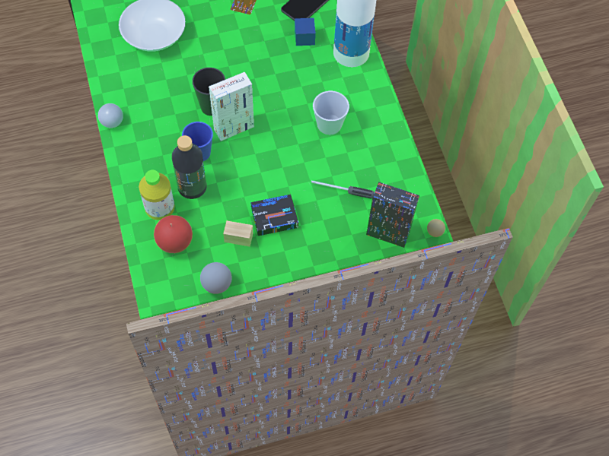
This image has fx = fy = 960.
### Please report the distance between the lens and the box at pixel (391, 214). Answer in meters. Answer in JSON.
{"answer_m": 1.99}

### From this vantage point, how far off is the cup at pixel (200, 137) (meters)? Answer in JSON.
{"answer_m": 2.18}

### Give the depth of point (187, 178) relative to the camera. Answer in meters. Answer in JSON.
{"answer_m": 2.06}

### Determine whether point (380, 10) is positioned at a distance of less than 8 m from the camera. Answer in JSON.
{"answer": true}

### What is the distance between the camera and point (181, 219) (meters)? Answer in JSON.
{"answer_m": 2.05}

### Give me the direct distance from the box at pixel (391, 214) to the ball at pixel (435, 228). Answer in meters. Answer in JSON.
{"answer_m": 0.14}

